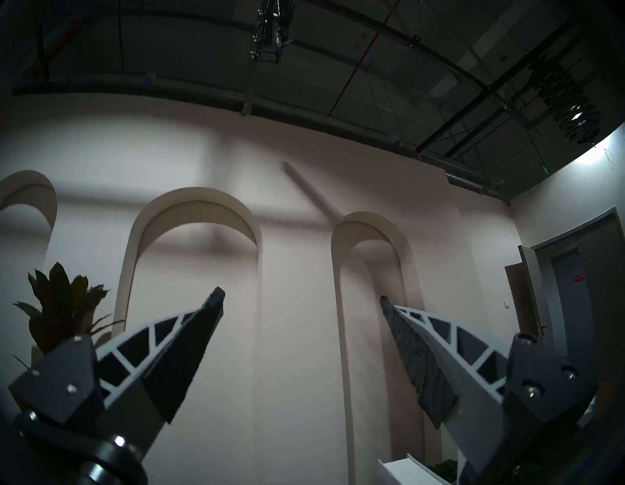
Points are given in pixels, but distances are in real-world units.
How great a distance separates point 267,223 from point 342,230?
28.44 inches

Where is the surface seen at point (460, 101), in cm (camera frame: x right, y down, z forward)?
(278.3, -250.2, 376.8)

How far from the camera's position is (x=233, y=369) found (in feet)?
4.509

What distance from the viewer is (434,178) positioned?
2.567 m

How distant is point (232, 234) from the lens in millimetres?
1703

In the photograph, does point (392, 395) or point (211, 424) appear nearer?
point (211, 424)

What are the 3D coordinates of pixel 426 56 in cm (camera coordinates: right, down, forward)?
(85.8, -130.6, 145.9)

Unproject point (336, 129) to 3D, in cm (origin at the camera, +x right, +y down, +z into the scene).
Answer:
(29.0, -107.8, 224.2)

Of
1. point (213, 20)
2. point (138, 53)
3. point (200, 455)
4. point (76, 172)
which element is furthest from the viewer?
point (138, 53)

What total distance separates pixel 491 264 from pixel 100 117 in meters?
4.210

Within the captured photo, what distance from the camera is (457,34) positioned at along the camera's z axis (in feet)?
8.504

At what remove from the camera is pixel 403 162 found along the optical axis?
245.2 centimetres

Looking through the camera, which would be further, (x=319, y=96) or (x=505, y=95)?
(x=319, y=96)

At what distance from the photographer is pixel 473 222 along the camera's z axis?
2.863 m

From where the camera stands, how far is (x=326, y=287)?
1590 millimetres

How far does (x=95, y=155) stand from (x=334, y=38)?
322.2 centimetres

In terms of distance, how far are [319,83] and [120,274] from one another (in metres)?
3.718

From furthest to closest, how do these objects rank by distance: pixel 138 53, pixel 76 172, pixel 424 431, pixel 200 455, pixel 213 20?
1. pixel 138 53
2. pixel 213 20
3. pixel 424 431
4. pixel 76 172
5. pixel 200 455

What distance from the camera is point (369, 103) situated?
12.622 ft

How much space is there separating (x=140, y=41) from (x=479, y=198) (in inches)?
204.92

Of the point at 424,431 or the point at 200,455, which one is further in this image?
the point at 424,431

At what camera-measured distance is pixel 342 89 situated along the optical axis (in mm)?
3592

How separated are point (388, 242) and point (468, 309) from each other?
37.15 inches
